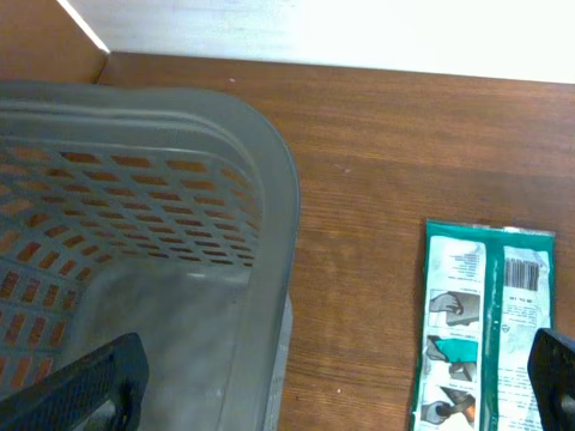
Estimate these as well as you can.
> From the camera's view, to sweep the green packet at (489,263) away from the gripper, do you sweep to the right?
yes
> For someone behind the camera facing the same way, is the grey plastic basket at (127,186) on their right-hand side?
no
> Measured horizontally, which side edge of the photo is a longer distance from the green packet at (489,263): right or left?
left
